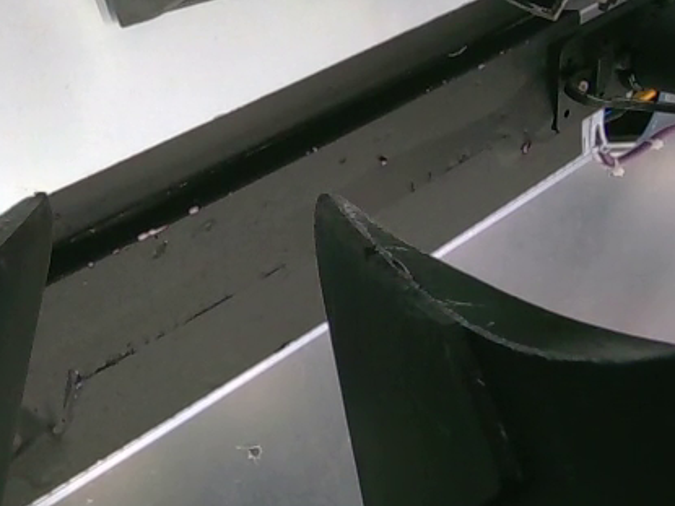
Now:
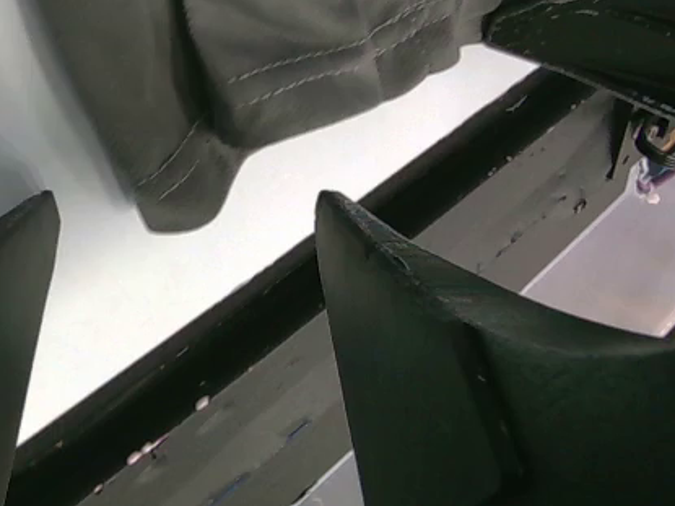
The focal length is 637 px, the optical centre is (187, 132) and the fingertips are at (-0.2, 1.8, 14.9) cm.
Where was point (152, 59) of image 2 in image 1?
out of view
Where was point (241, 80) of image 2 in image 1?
out of view
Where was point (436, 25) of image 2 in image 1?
out of view
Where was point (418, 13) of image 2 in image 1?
out of view
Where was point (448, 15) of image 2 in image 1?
out of view
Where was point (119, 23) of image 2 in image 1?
out of view
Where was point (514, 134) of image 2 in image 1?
[450, 67]
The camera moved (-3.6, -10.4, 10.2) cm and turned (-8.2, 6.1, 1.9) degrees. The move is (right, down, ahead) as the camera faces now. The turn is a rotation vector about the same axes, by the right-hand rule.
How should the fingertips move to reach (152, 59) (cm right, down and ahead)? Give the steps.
In image 1: out of view, so can't triangulate
Depth by eye ≈ 13.8 cm
Right of the camera = (x - centre x) · depth / focal length = (152 - 187) · 13.8 / 637 = -0.8 cm
Down from the camera = (y - centre y) · depth / focal length = (59 - 132) · 13.8 / 637 = -1.6 cm
From the fingertips = (right, down, depth) - fingertips = (-0.8, -1.6, 13.8) - (-0.2, 1.8, 14.9) = (-0.6, -3.4, -1.1) cm
Would closing now pinch that exact spot? no
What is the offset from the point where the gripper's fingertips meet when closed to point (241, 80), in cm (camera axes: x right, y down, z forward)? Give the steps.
In image 1: out of view, so can't triangulate
Depth by eye ≈ 14.3 cm
Right of the camera = (x - centre x) · depth / focal length = (241 - 187) · 14.3 / 637 = 1.2 cm
Down from the camera = (y - centre y) · depth / focal length = (80 - 132) · 14.3 / 637 = -1.2 cm
From the fingertips = (right, down, depth) - fingertips = (1.2, -1.2, 14.3) - (-0.2, 1.8, 14.9) = (1.4, -3.0, -0.6) cm
Would closing now pinch that exact spot? no
